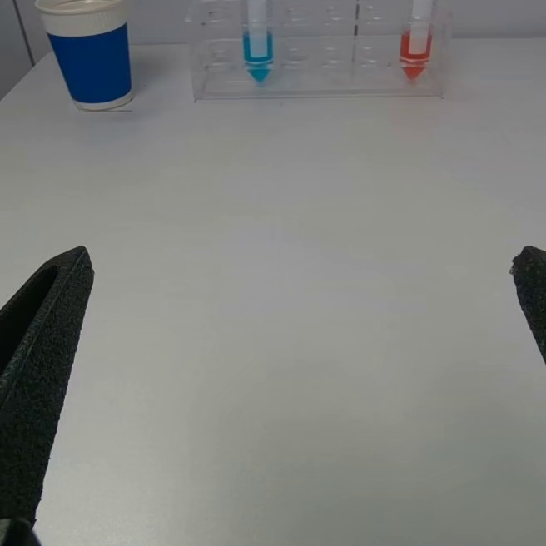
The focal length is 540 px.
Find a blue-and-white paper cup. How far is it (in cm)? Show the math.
Location: (83, 12)
Opposite edges: (54, 51), (128, 46)
Apparent size = √((128 - 54)² + (51 - 46)²) = 74 px
True size ≈ 6.5 cm
Depth = focal length × true size / apparent size = 540 × 6.5 / 74 = 47.4 cm
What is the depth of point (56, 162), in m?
0.435
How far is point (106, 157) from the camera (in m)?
0.437
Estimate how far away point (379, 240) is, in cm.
34.3
